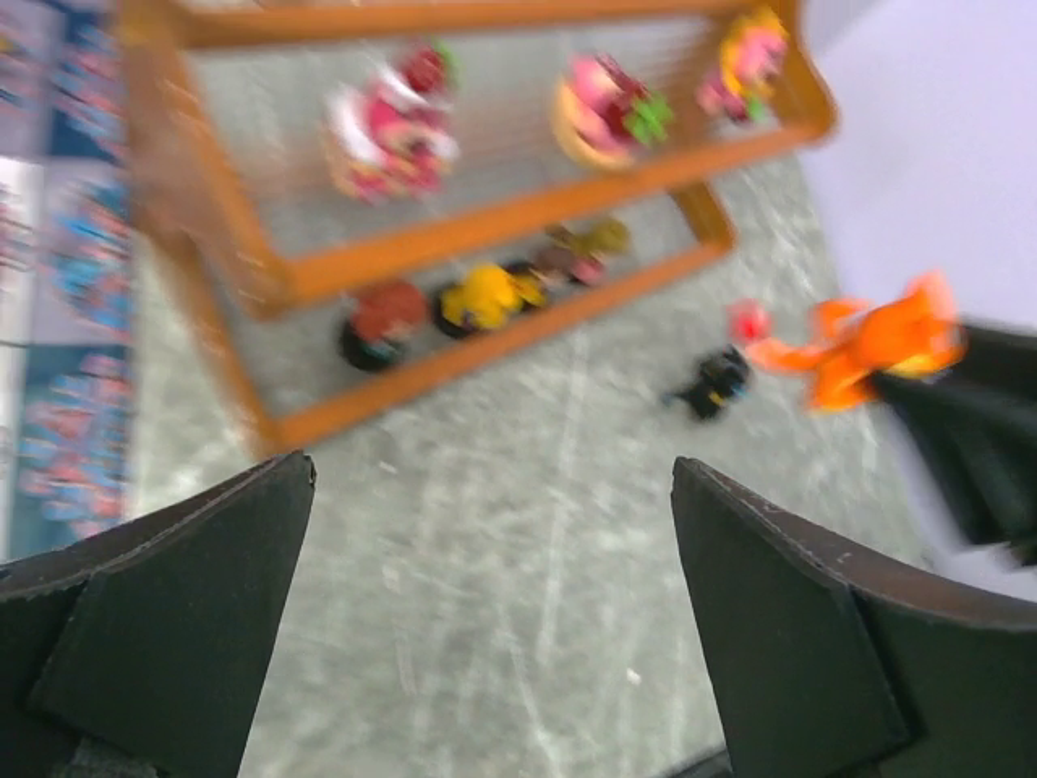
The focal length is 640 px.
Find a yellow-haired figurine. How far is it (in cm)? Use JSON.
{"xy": [736, 89], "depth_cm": 43.5}
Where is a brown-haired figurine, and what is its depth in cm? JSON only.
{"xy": [391, 312], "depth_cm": 37.9}
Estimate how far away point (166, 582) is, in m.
0.087
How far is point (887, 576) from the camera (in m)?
0.079
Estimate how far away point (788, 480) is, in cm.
62.1
